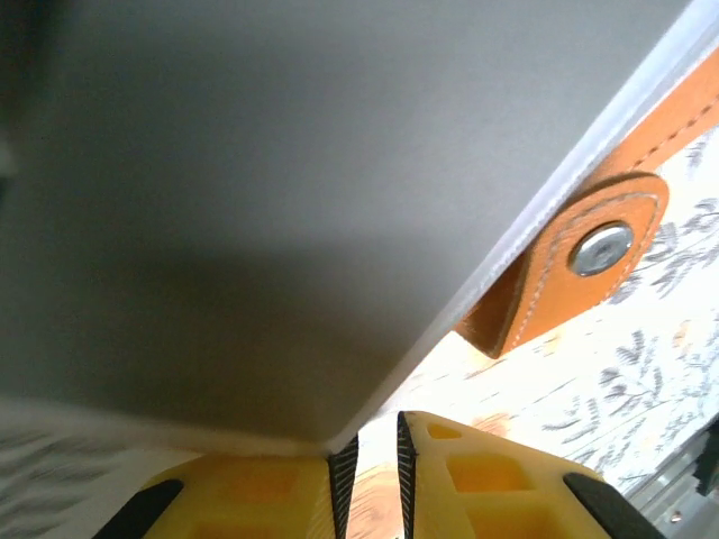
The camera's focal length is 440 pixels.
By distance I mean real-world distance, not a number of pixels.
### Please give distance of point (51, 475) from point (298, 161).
About 2.4 inches.

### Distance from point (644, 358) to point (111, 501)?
About 7.3 inches.

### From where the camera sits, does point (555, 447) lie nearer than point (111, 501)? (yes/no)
No.

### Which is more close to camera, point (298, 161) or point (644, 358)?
Point (298, 161).

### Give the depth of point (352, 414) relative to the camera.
About 2.6 inches.

